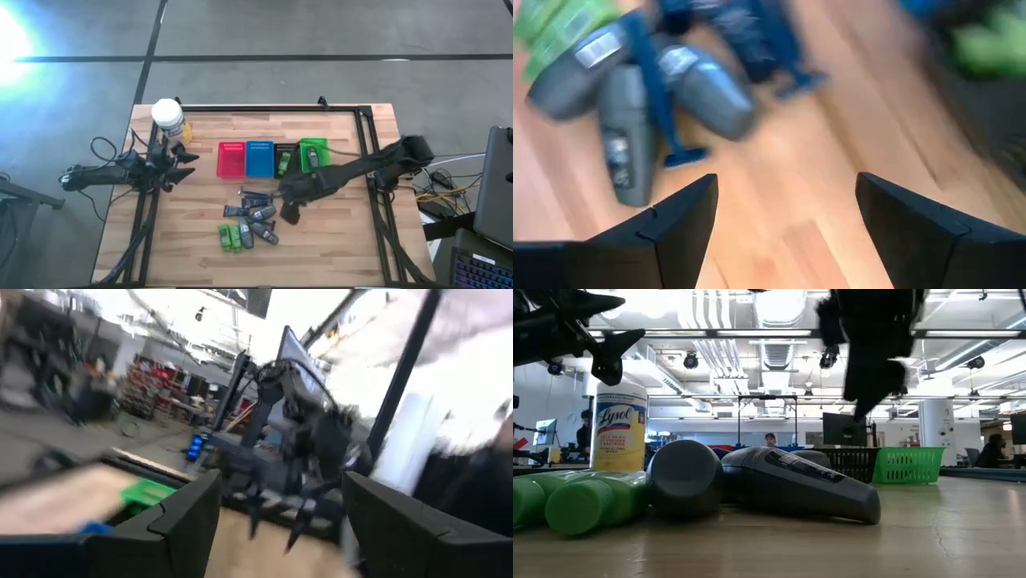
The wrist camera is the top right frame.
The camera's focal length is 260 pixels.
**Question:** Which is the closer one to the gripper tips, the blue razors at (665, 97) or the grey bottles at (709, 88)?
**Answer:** The grey bottles is closer.

